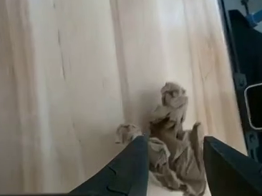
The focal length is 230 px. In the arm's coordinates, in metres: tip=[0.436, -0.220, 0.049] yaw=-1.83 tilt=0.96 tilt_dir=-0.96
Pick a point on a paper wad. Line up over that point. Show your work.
Paper wad: at (172, 162)
Going straight down, the gripper lands at: (129, 154)
Offset right in the picture ~ 0.015 m
Offset up in the picture ~ -0.005 m
Picture right, in the arm's axes = (cos(yaw), sin(yaw)) = (cos(-1.83), sin(-1.83)) = (-0.256, -0.967)
Picture up, in the arm's axes = (-sin(yaw), cos(yaw)) = (0.967, -0.256)
Move = offset right * picture right + offset up * picture up = 0.015 * (-0.256, -0.967) + (-0.005) * (0.967, -0.256) = (-0.009, -0.013) m
New position = tip + move = (0.436, -0.220) + (-0.009, -0.013) = (0.427, -0.233) m
Distance to move = sqrt((-0.009)**2 + (-0.013)**2) = 0.016 m
Already lined up (within 0.02 m)? 0.016 < 0.02, so yes
